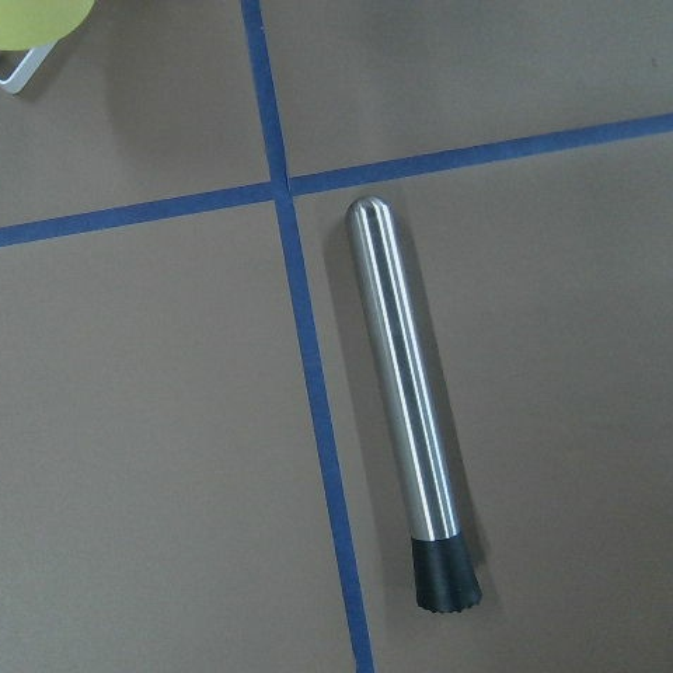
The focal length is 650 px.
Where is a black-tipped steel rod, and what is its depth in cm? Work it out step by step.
Location: (407, 408)
Opposite edges: (375, 197), (451, 611)
Size in pixels = sqrt((451 - 375)^2 + (611 - 197)^2) = 421 px
Actual size ≈ 20.9 cm
Distance = focal length * actual size / size in pixels = 650 * 20.9 / 421 = 32.3 cm
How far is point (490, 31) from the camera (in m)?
0.341
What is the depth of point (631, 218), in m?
0.343
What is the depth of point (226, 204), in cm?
34.1
